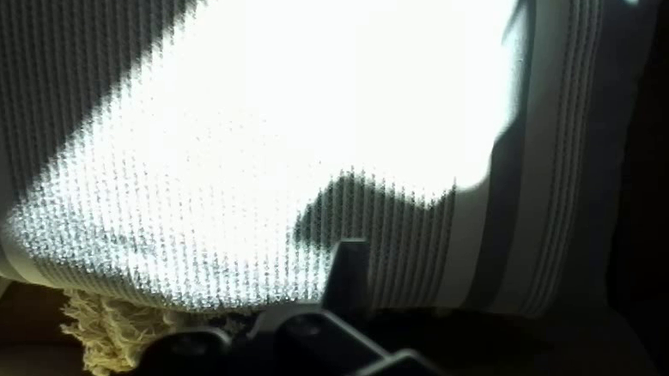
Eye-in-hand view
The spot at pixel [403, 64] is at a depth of 0.422m.
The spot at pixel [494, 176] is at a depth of 0.445m.
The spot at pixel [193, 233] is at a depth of 0.459m.
